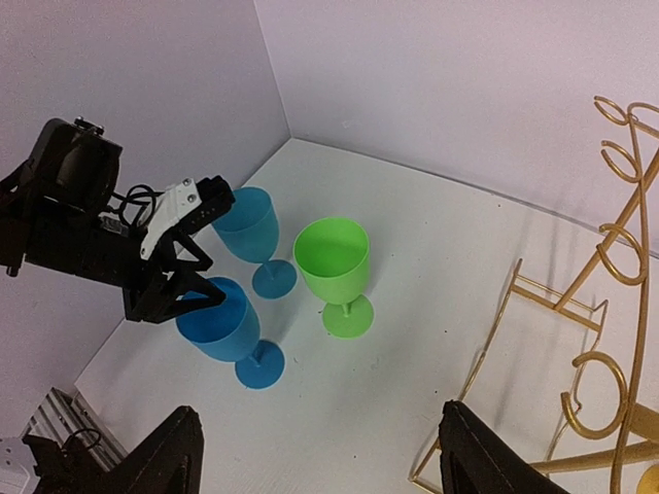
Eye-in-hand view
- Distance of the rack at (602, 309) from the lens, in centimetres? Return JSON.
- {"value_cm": 42.3}
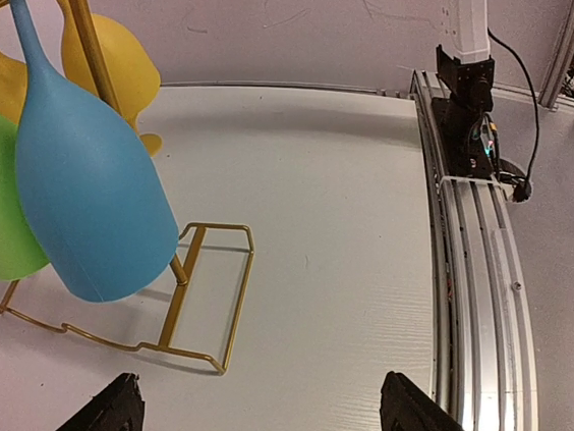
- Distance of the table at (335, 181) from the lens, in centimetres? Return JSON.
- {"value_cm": 47.6}
